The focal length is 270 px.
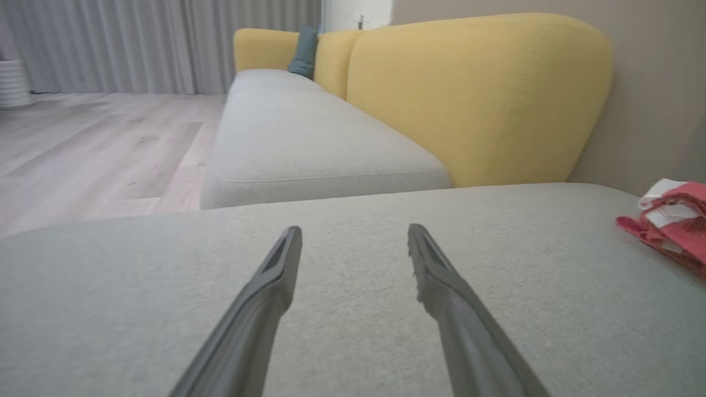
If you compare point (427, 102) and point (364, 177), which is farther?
point (427, 102)

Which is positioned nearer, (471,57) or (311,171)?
(311,171)

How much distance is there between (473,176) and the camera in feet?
2.162

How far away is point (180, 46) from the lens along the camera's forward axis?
9.166 ft

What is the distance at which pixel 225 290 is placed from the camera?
0.222 m

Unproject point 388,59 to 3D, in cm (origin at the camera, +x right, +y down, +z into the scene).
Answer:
(13.4, -58.2, 102.5)

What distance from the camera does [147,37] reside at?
2.699 metres

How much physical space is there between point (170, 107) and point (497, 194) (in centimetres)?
284.3

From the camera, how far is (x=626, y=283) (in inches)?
10.20

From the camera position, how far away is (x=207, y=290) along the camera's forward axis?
8.66 inches

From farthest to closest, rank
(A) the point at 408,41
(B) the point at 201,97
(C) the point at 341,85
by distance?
(B) the point at 201,97
(C) the point at 341,85
(A) the point at 408,41

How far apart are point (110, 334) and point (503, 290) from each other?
31.1 centimetres

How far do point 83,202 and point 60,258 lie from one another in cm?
104.3

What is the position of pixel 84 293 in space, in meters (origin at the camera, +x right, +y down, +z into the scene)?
(-0.220, 0.068, 0.211)

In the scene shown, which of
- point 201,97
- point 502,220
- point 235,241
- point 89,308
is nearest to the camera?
point 89,308

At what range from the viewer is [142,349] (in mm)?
173

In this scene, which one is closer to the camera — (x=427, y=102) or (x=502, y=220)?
(x=502, y=220)

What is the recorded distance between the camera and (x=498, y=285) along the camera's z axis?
0.243 meters

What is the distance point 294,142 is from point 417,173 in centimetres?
29.1

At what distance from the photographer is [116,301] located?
0.206 m

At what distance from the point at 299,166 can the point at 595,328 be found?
0.491 metres

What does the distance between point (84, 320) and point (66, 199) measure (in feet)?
3.985

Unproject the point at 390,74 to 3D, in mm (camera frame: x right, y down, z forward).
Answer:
(140, -513, 1008)
